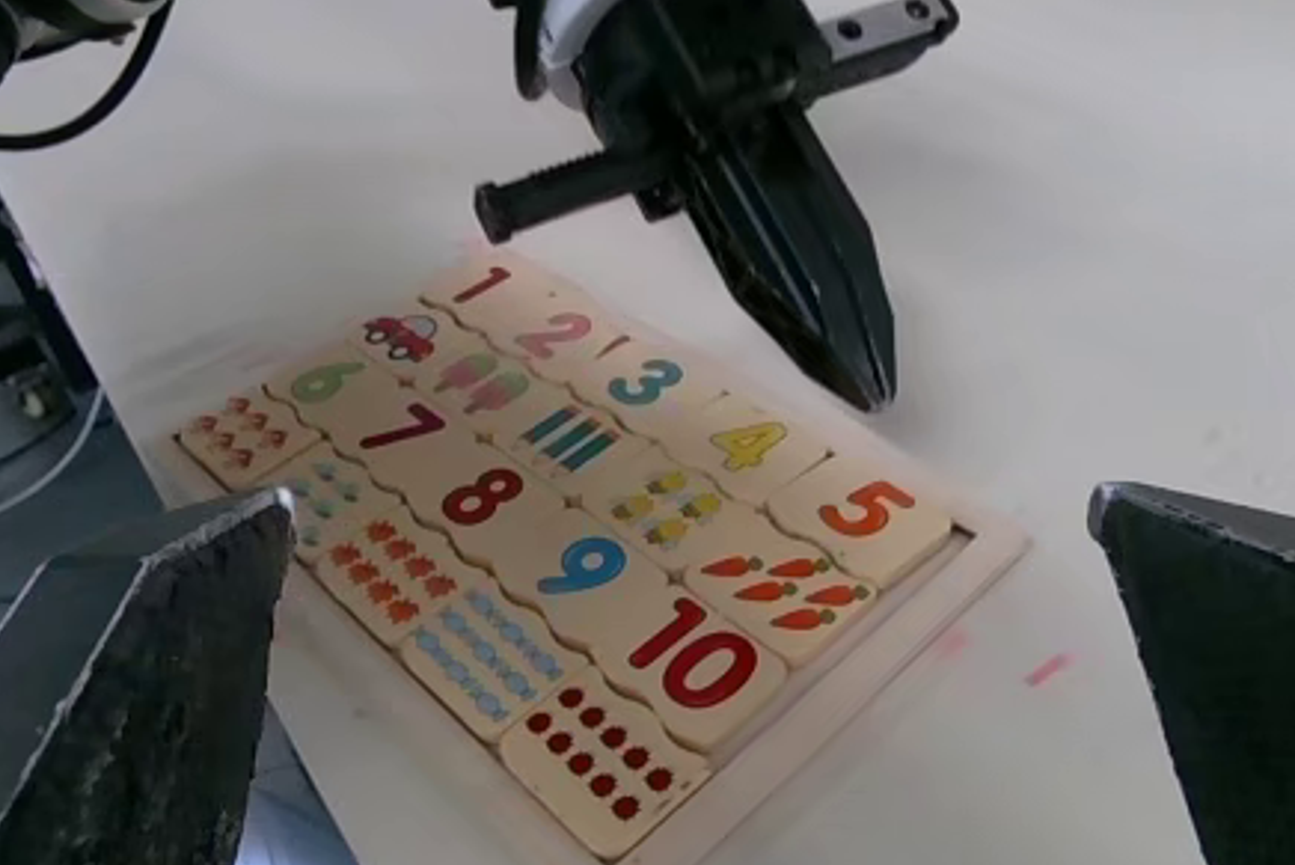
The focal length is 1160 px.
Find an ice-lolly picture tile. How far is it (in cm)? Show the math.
Position in the image: (592, 753)
Opposite edges: (549, 811), (650, 710)
Span in the image = √((650 - 549)² + (811 - 710)²) = 143 px
True span ≈ 2.9 cm
Depth = focal length × true span / span in the image = 1160 × 2.9 / 143 = 23.5 cm
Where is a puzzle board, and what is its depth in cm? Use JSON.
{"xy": [637, 575], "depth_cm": 26.3}
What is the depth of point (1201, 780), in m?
0.088
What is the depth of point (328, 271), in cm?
38.5
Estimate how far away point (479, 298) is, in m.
0.355
